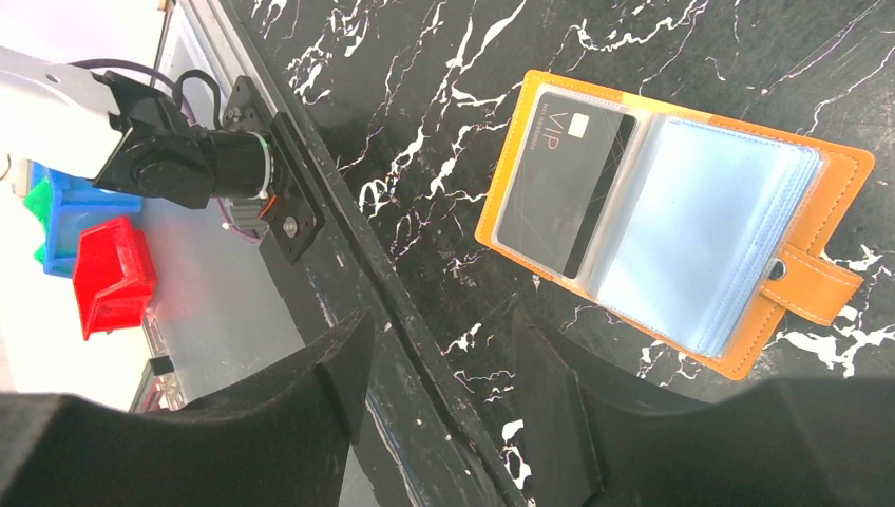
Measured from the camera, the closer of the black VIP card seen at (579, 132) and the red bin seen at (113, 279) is the black VIP card.
